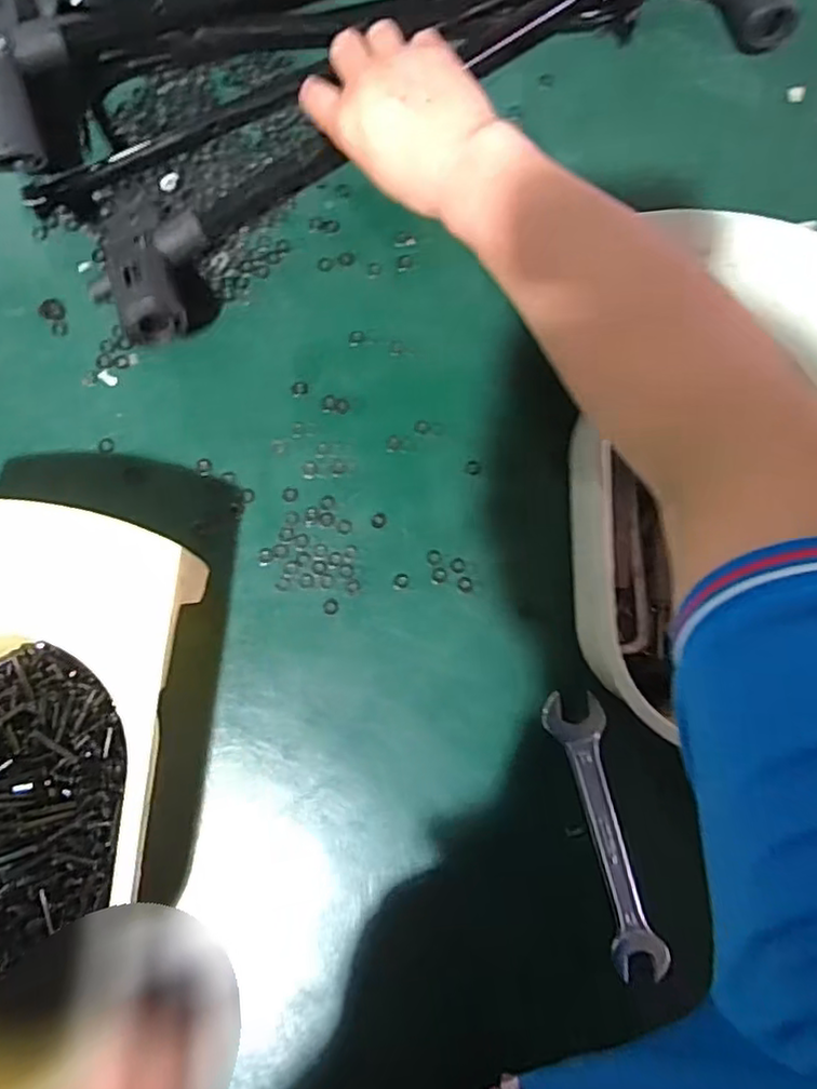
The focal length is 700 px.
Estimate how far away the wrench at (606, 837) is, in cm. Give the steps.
Edges: (548, 697), (631, 977)
Physical size across the line of sight ≈ 18.1 cm
Size in pixels = sqrt((631 - 548)^2 + (977 - 697)^2) = 292 px
Depth = focal length * physical size / size in pixels = 700 * 18.1 / 292 = 43.4 cm
